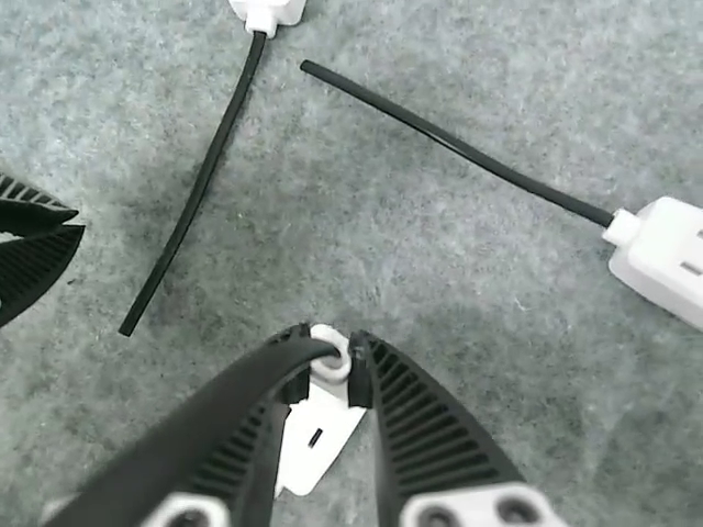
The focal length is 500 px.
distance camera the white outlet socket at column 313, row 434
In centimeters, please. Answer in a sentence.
The distance between the lens and the white outlet socket at column 313, row 434 is 18.0 centimeters.
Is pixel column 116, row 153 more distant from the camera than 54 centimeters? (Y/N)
N.
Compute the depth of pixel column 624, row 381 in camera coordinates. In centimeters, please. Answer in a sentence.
In this image, the depth of pixel column 624, row 381 is roughly 17.5 centimeters.
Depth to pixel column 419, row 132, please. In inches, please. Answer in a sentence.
From the viewpoint of this photo, pixel column 419, row 132 is 7.9 inches away.
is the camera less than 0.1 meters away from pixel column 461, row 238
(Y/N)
N.
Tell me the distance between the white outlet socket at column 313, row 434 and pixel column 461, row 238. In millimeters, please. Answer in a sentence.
A string stretched from the white outlet socket at column 313, row 434 to pixel column 461, row 238 would measure 91 millimeters.
